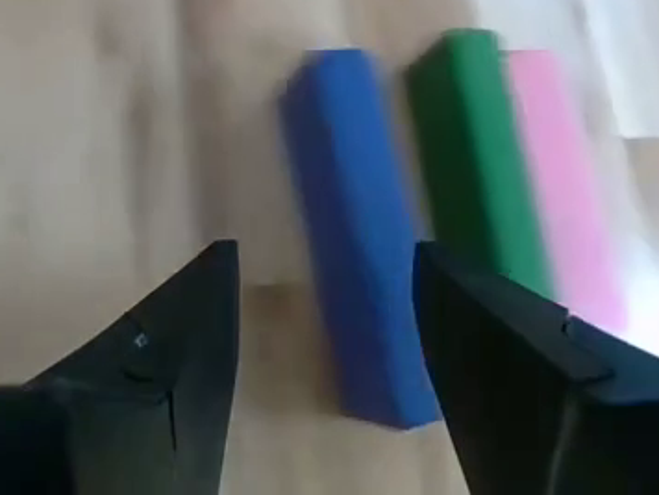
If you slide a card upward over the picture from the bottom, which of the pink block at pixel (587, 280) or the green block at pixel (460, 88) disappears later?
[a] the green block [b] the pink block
a
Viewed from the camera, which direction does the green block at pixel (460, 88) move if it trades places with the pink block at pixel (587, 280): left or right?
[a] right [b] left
a
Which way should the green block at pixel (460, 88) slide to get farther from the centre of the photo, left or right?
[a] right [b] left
a
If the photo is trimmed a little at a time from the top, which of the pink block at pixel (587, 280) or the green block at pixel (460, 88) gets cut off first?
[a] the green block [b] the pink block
a
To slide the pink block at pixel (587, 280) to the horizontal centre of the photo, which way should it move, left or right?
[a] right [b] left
b
